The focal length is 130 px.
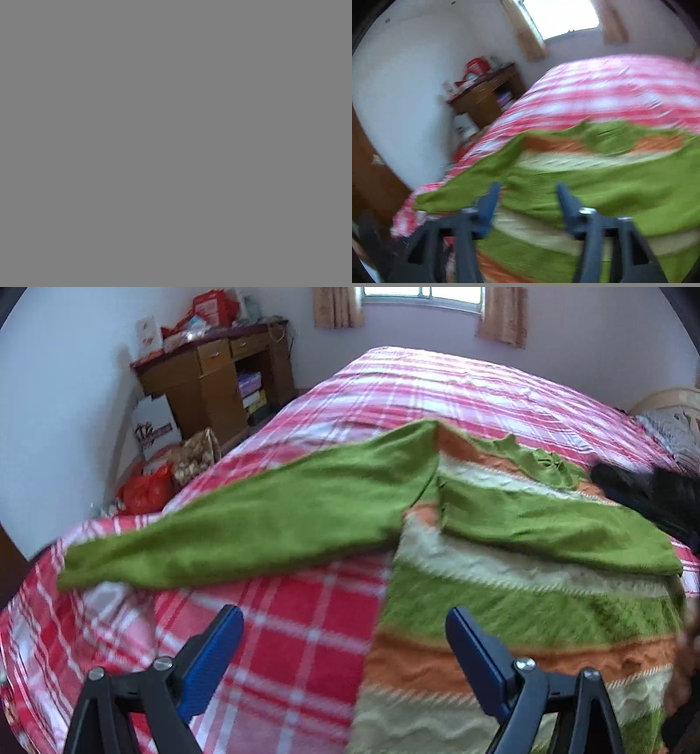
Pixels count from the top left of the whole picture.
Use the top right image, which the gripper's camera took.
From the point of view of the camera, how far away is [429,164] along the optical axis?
137.0 centimetres

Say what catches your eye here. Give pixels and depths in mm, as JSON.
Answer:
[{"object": "folded green sleeve", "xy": [602, 187], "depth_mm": 162}]

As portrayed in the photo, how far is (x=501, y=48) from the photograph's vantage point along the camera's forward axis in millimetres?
1760

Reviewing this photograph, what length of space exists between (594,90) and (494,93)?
1616 millimetres

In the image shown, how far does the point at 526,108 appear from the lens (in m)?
0.488

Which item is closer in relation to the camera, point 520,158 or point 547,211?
point 547,211

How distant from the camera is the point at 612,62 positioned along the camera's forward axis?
62.5 cm

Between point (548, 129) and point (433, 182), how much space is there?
1.734 metres

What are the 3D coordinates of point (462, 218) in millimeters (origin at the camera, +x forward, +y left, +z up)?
(67, 39, -41)

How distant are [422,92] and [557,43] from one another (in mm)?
1994

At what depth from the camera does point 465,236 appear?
0.174 ft

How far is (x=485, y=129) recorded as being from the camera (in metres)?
1.568

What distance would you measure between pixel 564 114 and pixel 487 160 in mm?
240

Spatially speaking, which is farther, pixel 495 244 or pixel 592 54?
pixel 592 54

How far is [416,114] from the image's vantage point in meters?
1.186

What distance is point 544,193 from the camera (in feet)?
0.646

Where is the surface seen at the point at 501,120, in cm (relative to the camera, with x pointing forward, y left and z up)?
(53.6, 10.4, 12.3)
